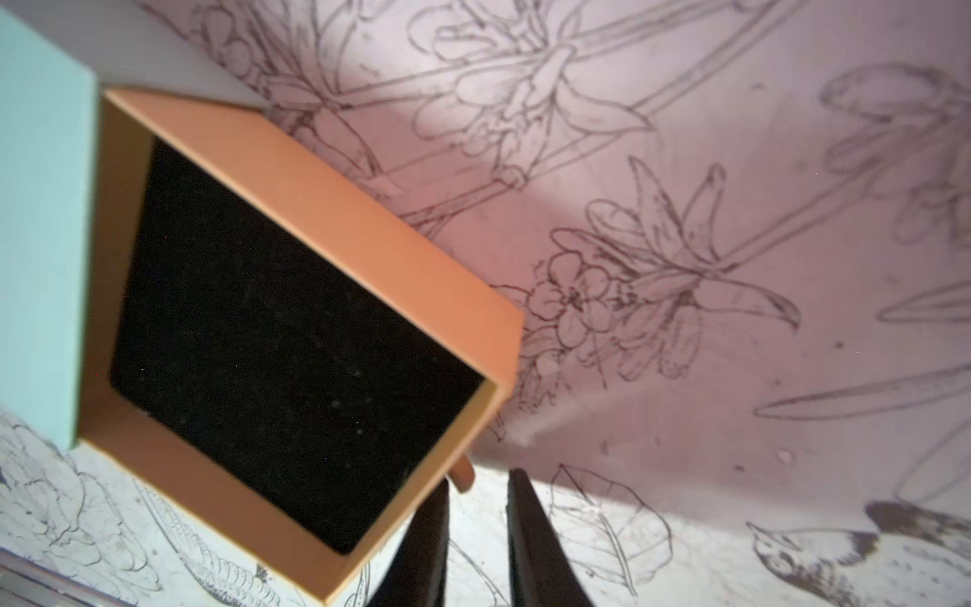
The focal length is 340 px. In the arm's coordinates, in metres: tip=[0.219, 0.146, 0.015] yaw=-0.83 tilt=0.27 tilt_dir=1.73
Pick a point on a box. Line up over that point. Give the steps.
Box: pixel (116, 91)
Spot straight below the gripper: (486, 463)
Offset right in the picture ≈ -0.054 m
Offset up in the picture ≈ 0.090 m
Picture right, in the arm's axes = (cos(yaw), sin(yaw)) = (cos(-0.83), sin(-0.83)) = (0.675, -0.738)
Picture up, in the arm's axes = (-sin(yaw), cos(yaw)) = (0.738, 0.675)
Move = offset right × picture right + offset up × picture up = -0.054 × (0.675, -0.738) + 0.090 × (0.738, 0.675) = (0.030, 0.101) m
Goal = tip + move = (0.219, 0.146) + (0.030, 0.101) = (0.249, 0.247) m
Distance to move = √(0.030² + 0.101²) = 0.105 m
Lined up before moving (within 0.02 m)? 0.105 ≥ 0.02, so no
